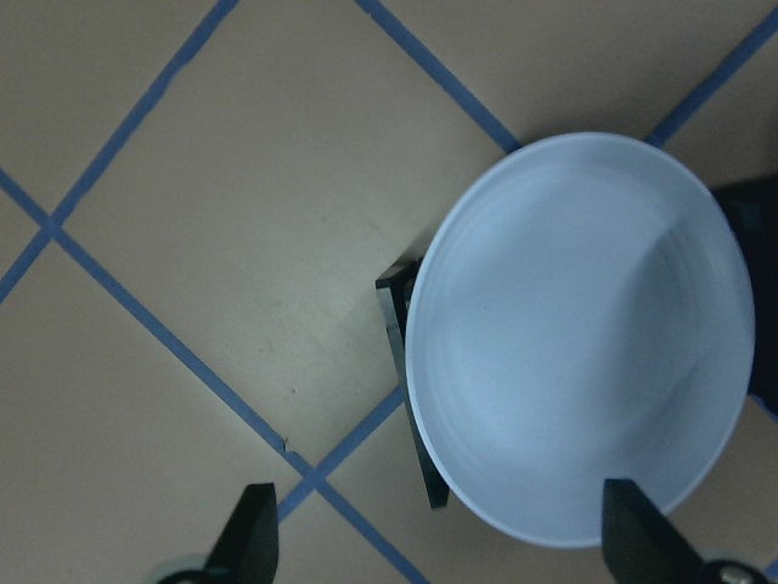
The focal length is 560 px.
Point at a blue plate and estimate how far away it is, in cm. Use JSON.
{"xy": [571, 340], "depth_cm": 30.8}
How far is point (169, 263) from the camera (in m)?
0.343
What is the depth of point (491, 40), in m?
0.306
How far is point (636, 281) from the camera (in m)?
0.296
